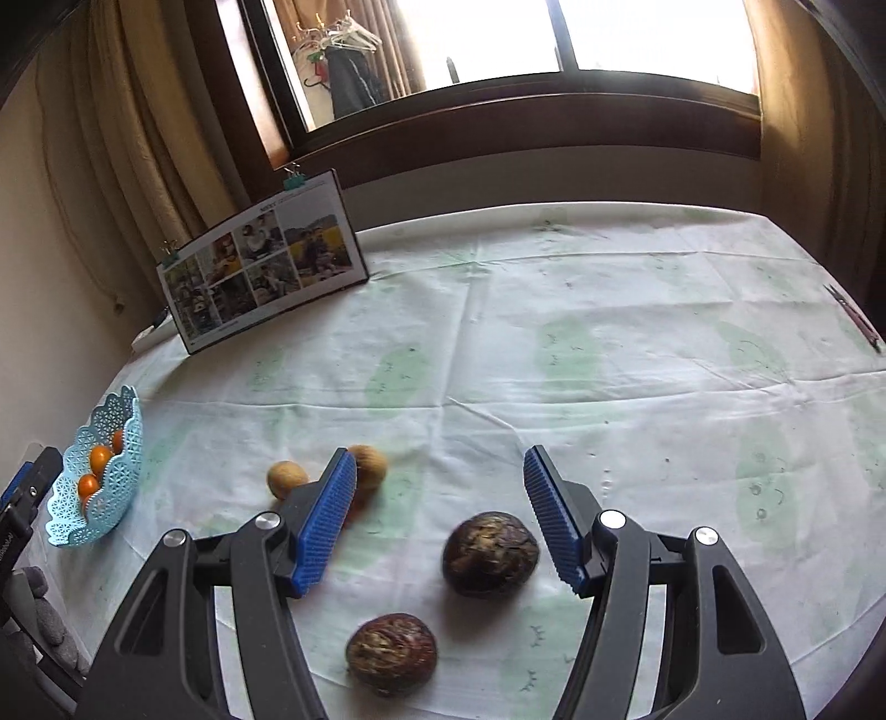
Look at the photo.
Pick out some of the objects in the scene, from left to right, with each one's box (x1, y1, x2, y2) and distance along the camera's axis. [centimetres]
photo calendar board: [158, 171, 368, 353]; 36.3 cm
small tan round fruit: [267, 460, 311, 500]; 17.7 cm
teal binder clip: [284, 163, 307, 191]; 32.9 cm
small tan round fruit: [347, 444, 388, 490]; 17.5 cm
dark brown round fruit: [442, 512, 539, 598]; 12.0 cm

